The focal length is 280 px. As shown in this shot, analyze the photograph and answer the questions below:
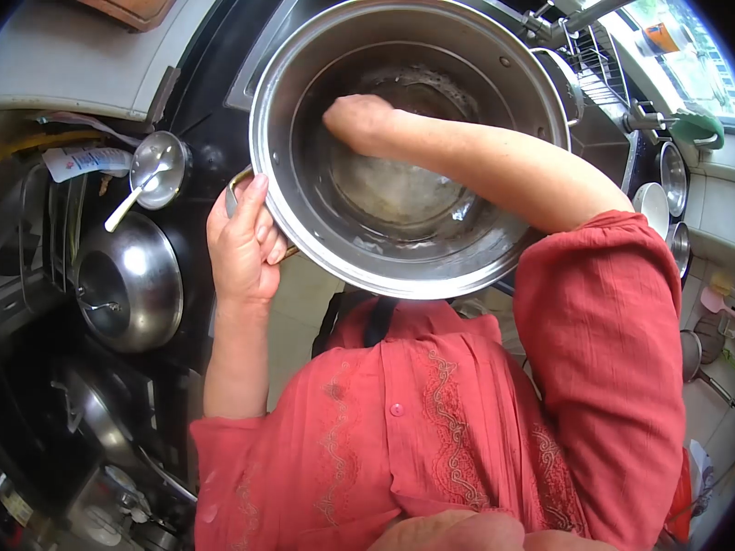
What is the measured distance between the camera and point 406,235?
396mm

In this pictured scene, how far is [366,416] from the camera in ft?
0.765

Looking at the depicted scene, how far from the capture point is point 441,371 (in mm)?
236

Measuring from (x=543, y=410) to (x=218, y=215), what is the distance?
31.9cm

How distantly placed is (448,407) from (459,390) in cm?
1.6

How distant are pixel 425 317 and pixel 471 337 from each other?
5.55 inches

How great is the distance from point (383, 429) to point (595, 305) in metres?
0.191

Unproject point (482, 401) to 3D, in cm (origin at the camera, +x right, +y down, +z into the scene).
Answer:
(9.0, 9.6, 19.1)

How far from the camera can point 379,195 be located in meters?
0.393

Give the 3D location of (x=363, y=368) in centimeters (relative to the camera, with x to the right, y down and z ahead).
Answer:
(-0.3, 9.5, 27.7)

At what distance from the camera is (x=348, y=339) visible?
16.28 inches

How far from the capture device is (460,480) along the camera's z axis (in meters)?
0.153

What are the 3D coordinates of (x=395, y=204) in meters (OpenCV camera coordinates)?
(0.041, -0.102, 0.396)

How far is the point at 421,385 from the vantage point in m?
0.236

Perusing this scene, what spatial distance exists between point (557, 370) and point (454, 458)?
9.8cm

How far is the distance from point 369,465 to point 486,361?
0.133 m

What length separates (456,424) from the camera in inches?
7.37

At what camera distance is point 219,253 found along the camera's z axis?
21.2 cm
